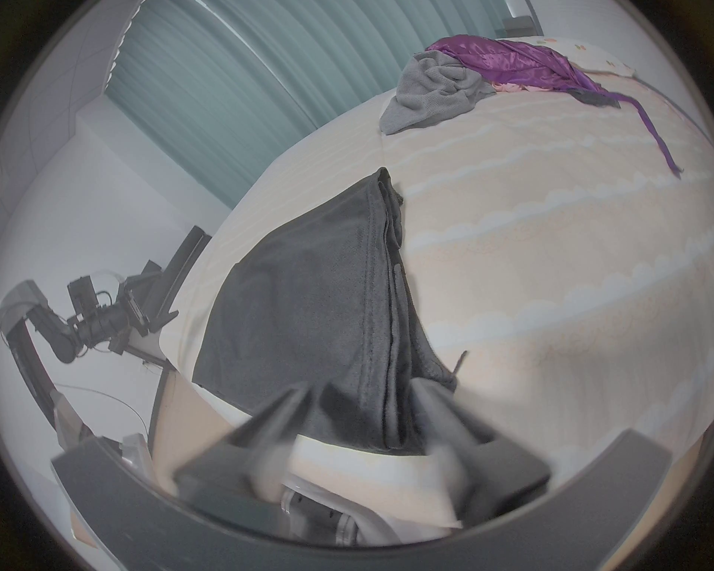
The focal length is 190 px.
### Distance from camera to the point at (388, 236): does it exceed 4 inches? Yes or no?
Yes.

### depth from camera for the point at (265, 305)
8 inches.

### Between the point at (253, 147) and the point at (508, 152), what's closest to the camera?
The point at (508, 152).

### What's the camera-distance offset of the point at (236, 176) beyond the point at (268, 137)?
15 inches.

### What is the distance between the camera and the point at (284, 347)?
6 inches.

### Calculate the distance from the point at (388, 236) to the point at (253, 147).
81 inches.

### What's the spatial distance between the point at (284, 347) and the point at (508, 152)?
12 inches.

